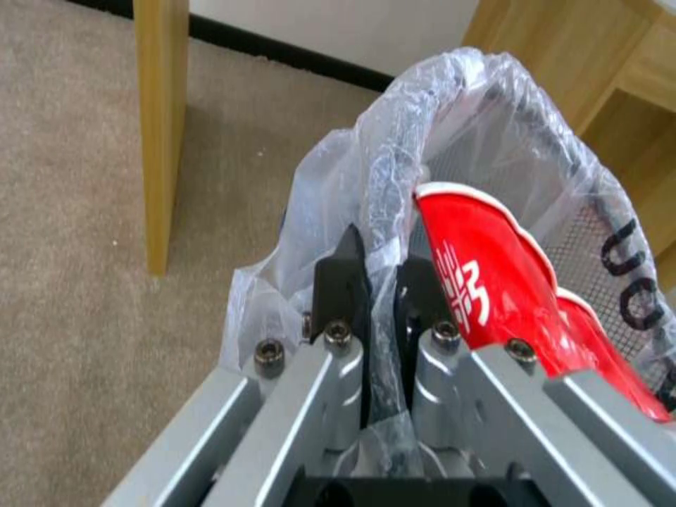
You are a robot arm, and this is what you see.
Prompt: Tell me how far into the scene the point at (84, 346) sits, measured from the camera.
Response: That's 45.1 cm.

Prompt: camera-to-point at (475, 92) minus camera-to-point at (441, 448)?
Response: 5.8 cm more distance.

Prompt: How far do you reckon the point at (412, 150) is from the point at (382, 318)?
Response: Approximately 4.8 cm.

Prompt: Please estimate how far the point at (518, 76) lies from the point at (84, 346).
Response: That's roughly 53.3 cm.

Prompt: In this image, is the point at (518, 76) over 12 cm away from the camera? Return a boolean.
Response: true

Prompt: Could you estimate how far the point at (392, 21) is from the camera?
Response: Around 101.3 cm.

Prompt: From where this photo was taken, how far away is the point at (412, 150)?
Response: Looks like 12.5 cm.

